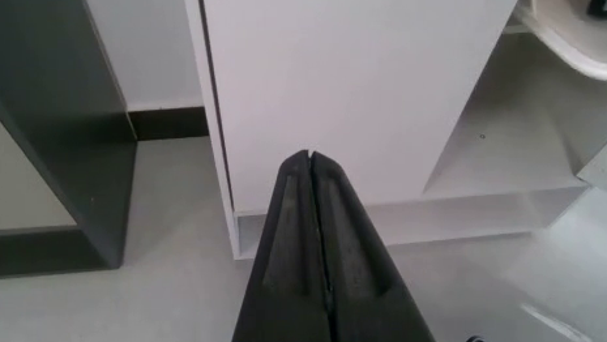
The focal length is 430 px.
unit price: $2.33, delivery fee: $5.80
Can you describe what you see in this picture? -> Dark gripper fingers point forward over a grey floor, with white cabinet-like furniture ahead and a dark-framed piece on the left.
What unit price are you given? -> The unit price is $2.33.
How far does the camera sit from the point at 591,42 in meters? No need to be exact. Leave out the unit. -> 0.39
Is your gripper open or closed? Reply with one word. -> Closed
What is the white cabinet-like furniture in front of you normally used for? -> It is normally used for storing things.
